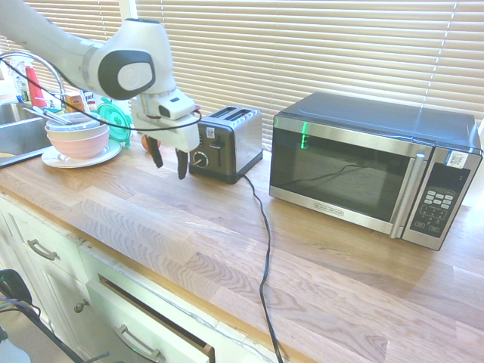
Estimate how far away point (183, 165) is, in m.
0.711
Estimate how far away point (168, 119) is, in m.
0.623
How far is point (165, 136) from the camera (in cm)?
67.5
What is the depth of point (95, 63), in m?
0.501
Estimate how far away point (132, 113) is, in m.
0.713
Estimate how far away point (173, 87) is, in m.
0.622
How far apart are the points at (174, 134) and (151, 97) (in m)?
0.090
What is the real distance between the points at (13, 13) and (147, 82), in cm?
20.4
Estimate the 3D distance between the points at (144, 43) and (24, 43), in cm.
18.6
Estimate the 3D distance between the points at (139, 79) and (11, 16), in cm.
19.0
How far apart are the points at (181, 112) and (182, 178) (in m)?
0.186
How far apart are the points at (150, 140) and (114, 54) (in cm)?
26.1
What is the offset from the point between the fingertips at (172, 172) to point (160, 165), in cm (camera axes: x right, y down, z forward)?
-3.3, -1.6, 1.6
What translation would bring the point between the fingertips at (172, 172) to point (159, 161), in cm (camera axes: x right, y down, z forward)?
-3.3, -2.8, 0.8
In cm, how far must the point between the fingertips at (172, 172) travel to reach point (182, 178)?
4.9
